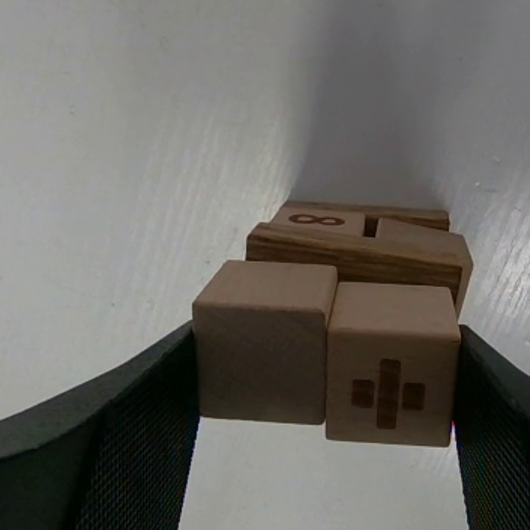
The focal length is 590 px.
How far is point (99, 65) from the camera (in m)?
0.207
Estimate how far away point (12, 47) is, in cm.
20.8
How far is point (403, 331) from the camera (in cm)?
13.0
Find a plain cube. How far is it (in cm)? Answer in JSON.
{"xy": [263, 340], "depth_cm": 13.2}
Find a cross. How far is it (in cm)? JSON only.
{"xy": [392, 367], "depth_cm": 13.2}
